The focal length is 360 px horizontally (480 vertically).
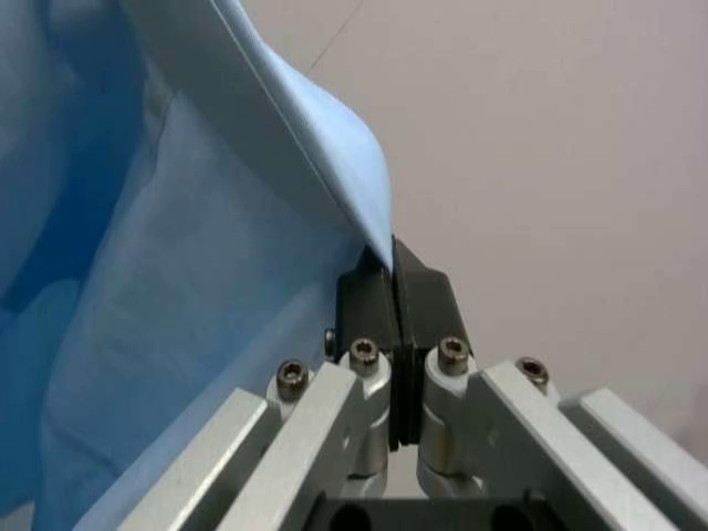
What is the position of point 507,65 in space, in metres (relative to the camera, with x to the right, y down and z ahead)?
(0.255, -0.248, 0.583)

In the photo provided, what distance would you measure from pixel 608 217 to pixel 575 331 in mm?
145

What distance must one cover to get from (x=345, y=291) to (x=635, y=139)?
0.646 meters

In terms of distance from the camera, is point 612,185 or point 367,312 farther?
point 612,185

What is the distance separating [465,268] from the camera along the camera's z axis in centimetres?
59.3

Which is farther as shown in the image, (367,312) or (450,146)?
(450,146)

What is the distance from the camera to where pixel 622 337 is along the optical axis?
56.0 centimetres

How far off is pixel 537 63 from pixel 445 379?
62.4 cm

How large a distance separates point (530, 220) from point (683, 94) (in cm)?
23.2

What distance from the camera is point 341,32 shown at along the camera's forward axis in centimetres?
61.7

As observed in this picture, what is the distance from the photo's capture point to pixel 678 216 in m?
0.507

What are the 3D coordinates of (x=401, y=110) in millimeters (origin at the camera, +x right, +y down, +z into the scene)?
(84, -200, 605)

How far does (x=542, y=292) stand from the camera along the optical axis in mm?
577

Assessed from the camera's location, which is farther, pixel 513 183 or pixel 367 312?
pixel 513 183

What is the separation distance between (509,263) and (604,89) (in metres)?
0.253

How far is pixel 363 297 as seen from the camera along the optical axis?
4.38 inches

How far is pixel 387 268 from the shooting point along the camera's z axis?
0.398 ft

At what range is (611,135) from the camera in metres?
0.561

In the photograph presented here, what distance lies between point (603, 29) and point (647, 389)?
1.413ft

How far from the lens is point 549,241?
1.889 feet

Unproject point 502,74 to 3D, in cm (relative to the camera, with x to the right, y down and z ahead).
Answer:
(24.8, -23.8, 58.4)
